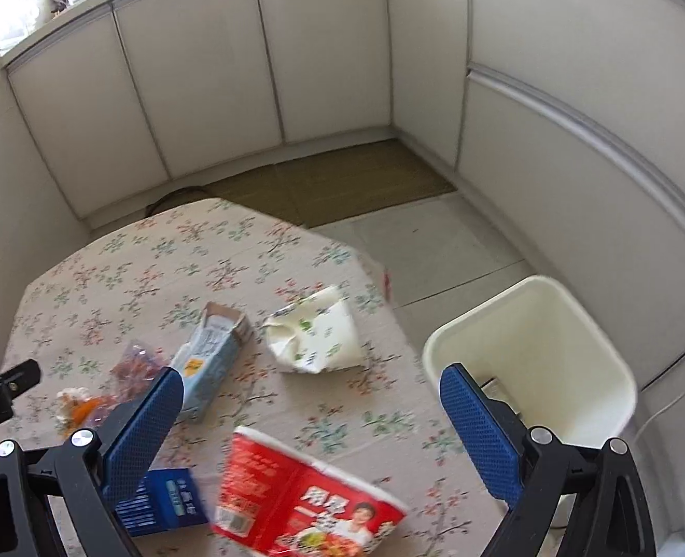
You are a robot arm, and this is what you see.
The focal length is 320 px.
The depth of the brown mat near (333,181) is 97.6cm.
The segment joining the white trash bin near (540,353) and the brown mat near (333,181) has a length of 78.0cm.
The light blue carton near (209,364) appears at a camera distance of 26.8cm.
Comparing how far the white trash bin near (540,353) and the crumpled white paper cup near (318,337) are from the camera, the farther is the white trash bin.
The image puts the red instant-noodle package near (302,501) at a depth of 19.5cm.
The range from the camera to point (410,270) is 72.9cm.
Of point (152,38) and point (256,530), the more distant from the viewpoint is point (152,38).
From the lens, point (492,514) is about 19.4cm away.
